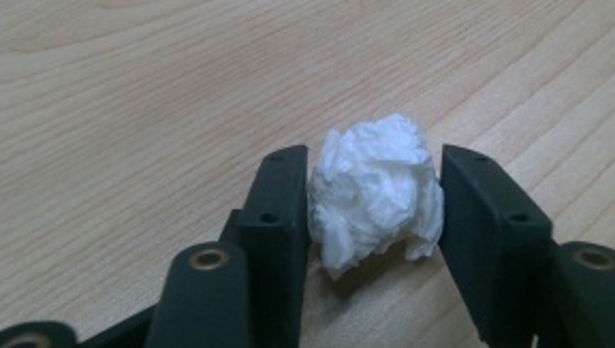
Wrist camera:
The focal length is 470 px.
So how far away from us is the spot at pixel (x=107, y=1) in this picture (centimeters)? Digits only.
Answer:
16.0
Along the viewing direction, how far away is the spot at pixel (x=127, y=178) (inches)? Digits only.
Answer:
5.2
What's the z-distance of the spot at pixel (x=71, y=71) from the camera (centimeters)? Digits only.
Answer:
14.8
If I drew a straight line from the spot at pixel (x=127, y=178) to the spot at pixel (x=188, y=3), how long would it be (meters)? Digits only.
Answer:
0.066
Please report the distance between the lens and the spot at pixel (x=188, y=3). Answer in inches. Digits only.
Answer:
6.2
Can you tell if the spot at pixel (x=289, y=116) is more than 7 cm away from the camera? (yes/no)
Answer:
Yes
